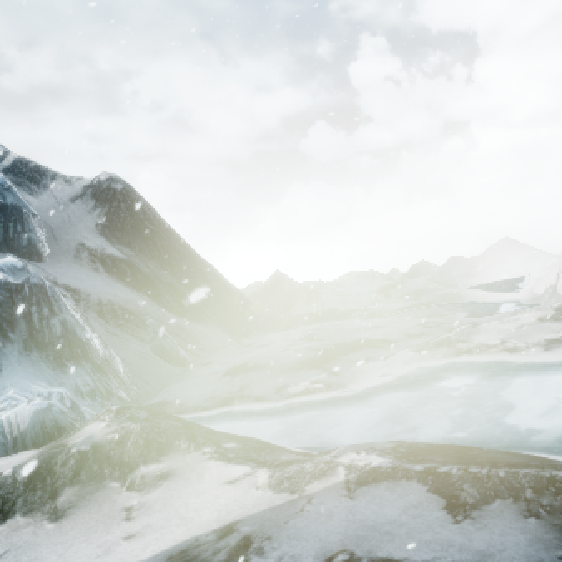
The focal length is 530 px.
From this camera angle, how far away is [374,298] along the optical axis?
43.1 meters

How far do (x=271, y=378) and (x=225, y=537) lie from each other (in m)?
10.5

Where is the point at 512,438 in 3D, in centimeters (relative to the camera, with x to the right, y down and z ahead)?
(398, 269, 879)

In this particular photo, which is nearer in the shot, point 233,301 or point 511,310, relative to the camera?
point 511,310

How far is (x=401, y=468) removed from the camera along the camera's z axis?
553cm

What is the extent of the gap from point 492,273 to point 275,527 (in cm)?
4529

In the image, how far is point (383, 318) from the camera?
86.2ft

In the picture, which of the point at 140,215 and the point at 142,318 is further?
the point at 140,215

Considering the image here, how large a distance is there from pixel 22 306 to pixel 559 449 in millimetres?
14737

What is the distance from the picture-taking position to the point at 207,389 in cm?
1617

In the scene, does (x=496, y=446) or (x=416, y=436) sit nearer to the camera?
(x=496, y=446)

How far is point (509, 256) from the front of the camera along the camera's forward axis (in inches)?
1999

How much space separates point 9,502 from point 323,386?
26.2ft

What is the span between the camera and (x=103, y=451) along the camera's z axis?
27.3 ft

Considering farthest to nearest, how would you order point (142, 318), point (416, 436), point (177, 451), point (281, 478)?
point (142, 318)
point (416, 436)
point (177, 451)
point (281, 478)

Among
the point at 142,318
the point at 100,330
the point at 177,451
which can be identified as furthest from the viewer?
the point at 142,318

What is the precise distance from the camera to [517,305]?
81.7 ft

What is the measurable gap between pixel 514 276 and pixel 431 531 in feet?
143

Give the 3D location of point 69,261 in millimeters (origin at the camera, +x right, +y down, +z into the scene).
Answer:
(-9177, -853, 24479)

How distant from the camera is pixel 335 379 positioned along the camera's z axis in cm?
1473

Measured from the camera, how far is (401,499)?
5.07 metres

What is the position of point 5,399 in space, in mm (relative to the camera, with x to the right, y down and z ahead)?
(-6104, 2670, 12738)

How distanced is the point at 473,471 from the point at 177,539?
318 centimetres
